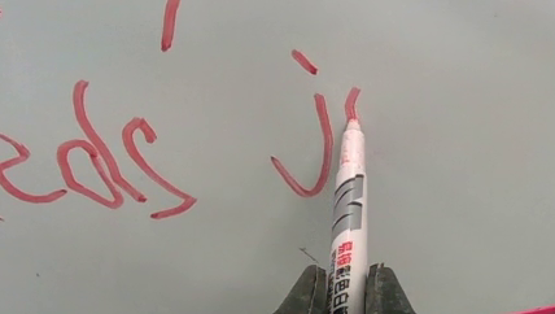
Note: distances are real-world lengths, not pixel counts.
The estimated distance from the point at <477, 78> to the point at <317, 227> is eight centimetres.
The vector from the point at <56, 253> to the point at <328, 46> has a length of thirteen centimetres.
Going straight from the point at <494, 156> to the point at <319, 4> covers nine centimetres.
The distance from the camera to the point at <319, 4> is eighteen centimetres.
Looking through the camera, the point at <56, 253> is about twenty-three centimetres away.
